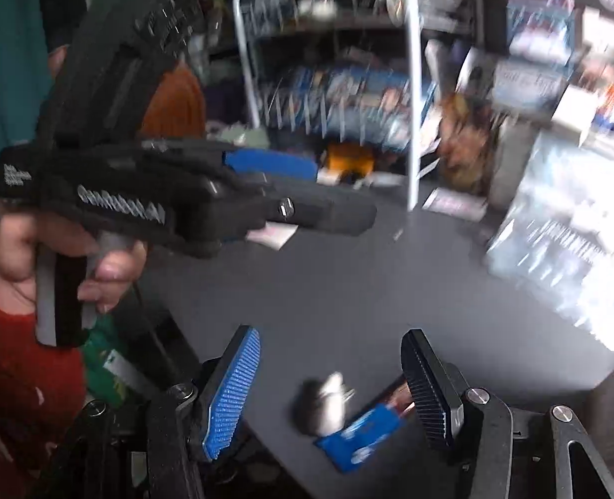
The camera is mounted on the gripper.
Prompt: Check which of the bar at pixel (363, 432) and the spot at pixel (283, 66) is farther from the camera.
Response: The more distant is the spot at pixel (283, 66).

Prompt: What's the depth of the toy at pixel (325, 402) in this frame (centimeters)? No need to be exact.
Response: It's about 19 cm away.

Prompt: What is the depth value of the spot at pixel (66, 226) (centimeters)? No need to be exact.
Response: I'd estimate 10 cm.

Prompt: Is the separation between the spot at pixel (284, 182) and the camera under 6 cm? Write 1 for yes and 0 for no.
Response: 0

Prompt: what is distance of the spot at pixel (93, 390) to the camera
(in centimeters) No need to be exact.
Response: That's 59 cm.

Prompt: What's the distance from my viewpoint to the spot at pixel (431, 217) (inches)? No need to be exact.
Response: Its depth is about 15 in.

